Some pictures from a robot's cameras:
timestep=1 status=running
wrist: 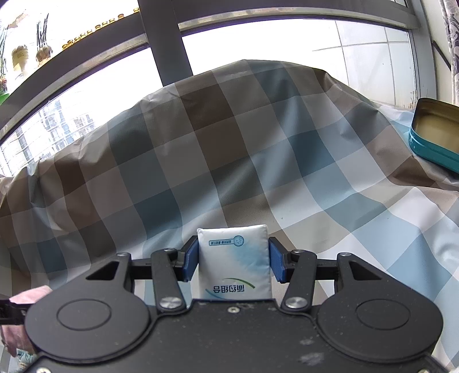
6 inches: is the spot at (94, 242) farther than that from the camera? yes
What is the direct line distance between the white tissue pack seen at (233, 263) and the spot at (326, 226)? ~6.6 inches
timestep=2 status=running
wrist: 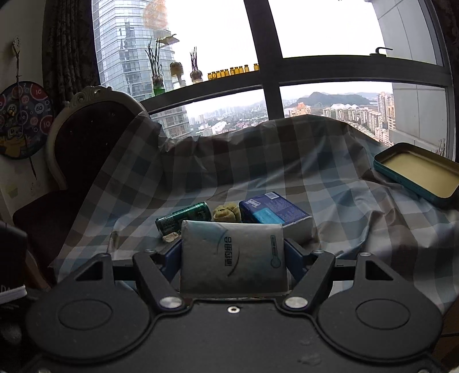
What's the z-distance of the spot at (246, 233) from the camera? ~5.1 inches
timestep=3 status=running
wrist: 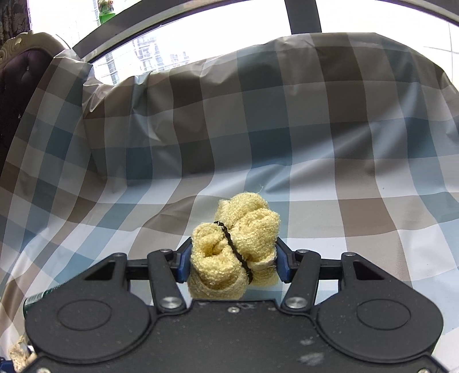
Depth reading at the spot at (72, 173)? ~15.3 inches
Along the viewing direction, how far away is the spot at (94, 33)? ~17.1 inches
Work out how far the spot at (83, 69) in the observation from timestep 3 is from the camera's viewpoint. ~14.0 inches
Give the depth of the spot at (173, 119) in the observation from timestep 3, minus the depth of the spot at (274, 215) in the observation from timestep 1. 2.3 inches
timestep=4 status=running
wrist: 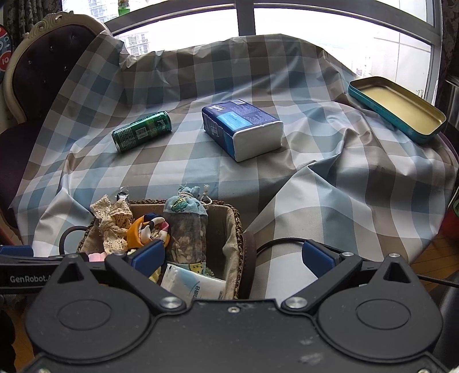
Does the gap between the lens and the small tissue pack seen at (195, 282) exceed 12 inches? no
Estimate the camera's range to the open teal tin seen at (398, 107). ~18.9 inches
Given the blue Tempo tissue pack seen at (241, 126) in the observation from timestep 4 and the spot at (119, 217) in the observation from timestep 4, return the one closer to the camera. the spot at (119, 217) in the observation from timestep 4
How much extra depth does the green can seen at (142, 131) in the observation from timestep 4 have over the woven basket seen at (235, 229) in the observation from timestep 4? ~7.5 inches
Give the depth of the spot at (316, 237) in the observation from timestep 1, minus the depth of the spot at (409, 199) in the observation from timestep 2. -7.9 inches
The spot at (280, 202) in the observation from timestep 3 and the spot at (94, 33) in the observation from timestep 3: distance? ~29.1 inches
